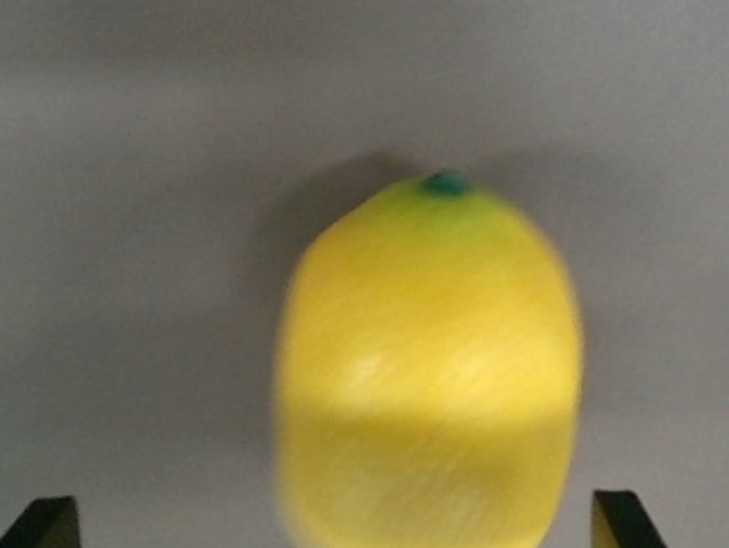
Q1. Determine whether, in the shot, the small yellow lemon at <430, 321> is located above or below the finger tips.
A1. above

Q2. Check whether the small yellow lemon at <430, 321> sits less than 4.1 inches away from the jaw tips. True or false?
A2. true

